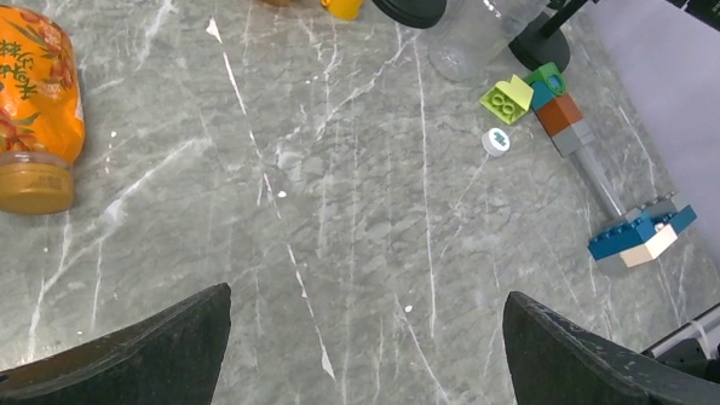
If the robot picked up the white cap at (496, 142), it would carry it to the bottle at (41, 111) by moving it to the left in the frame.
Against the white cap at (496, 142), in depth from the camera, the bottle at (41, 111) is closer.
